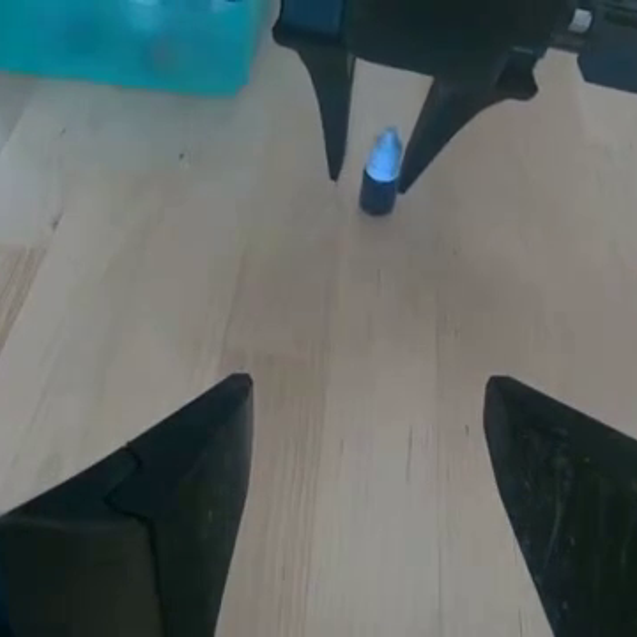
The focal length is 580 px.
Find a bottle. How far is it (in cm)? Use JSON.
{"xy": [381, 170], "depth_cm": 28.0}
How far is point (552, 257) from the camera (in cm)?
29.1
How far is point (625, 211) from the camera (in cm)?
31.2
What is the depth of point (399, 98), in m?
0.353
